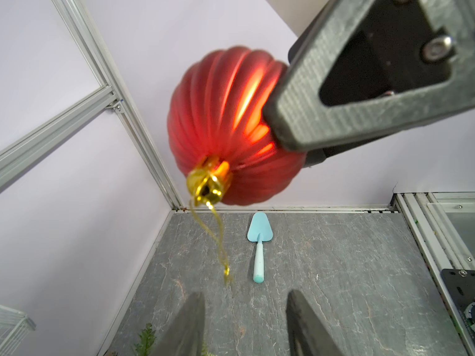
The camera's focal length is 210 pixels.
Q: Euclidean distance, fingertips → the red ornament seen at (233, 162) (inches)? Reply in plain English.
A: The red ornament seen at (233, 162) lies roughly 2.5 inches from the fingertips.
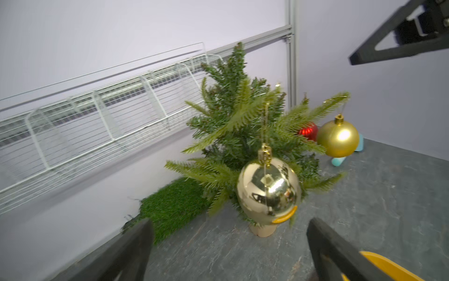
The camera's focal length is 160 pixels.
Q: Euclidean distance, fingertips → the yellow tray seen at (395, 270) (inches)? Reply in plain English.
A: The yellow tray seen at (395, 270) lies roughly 14.2 inches from the fingertips.
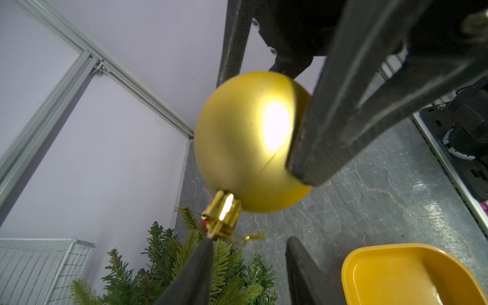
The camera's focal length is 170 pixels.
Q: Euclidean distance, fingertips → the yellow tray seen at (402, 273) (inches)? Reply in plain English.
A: The yellow tray seen at (402, 273) lies roughly 14.6 inches from the fingertips.
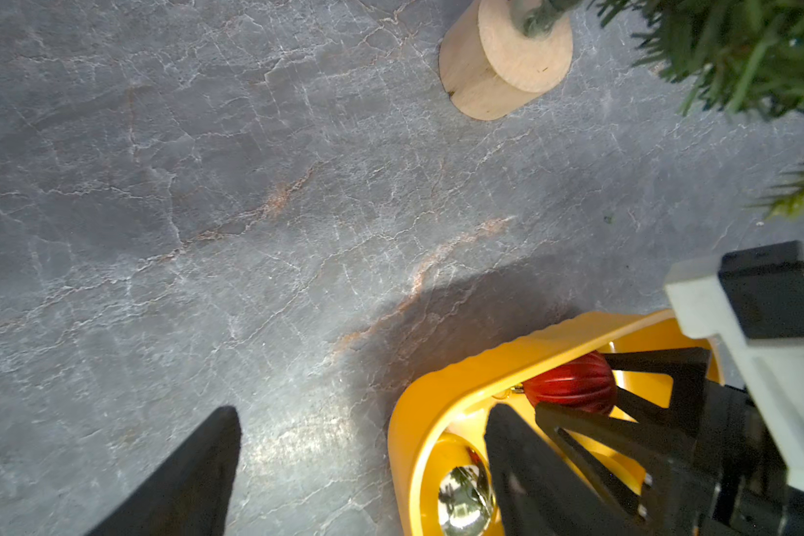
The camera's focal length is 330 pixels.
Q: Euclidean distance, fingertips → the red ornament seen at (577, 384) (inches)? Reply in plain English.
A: The red ornament seen at (577, 384) lies roughly 6.5 inches from the fingertips.
